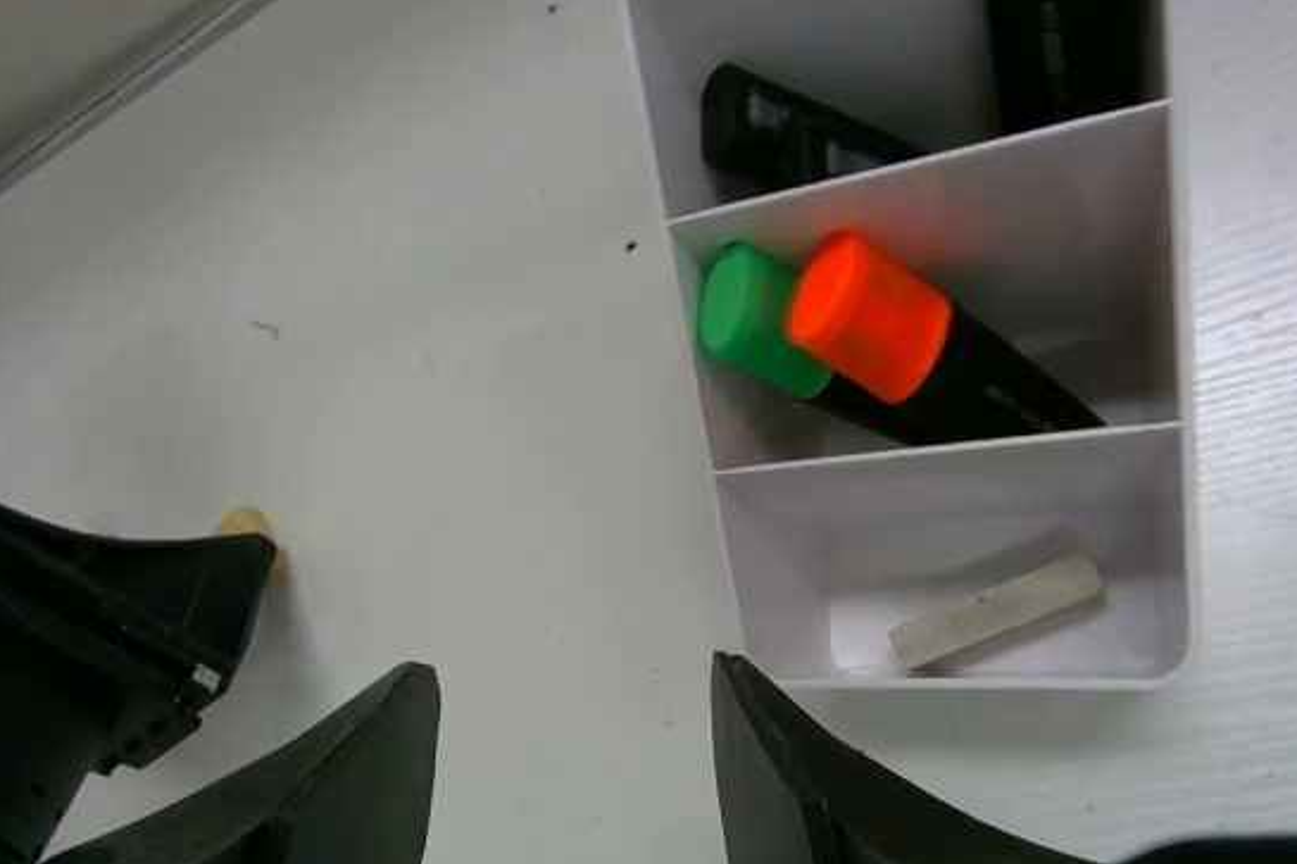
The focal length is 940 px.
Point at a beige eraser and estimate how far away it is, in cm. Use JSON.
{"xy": [1064, 584], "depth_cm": 23.7}
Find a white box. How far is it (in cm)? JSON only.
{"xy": [1055, 229], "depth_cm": 19.5}
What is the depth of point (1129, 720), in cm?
24.7
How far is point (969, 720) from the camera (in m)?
0.265
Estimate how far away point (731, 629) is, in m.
0.302
